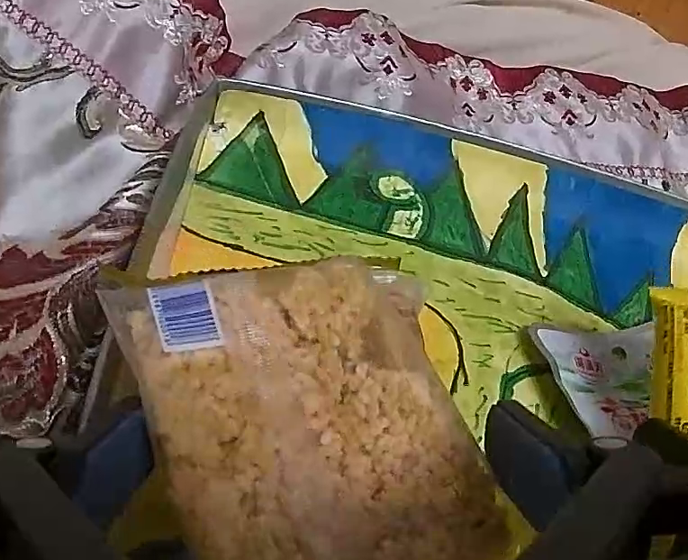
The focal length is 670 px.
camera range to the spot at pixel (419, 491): 14 cm
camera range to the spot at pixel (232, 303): 15 cm
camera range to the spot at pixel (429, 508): 14 cm
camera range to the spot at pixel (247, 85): 30 cm
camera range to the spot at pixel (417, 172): 32 cm
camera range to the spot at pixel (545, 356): 26 cm
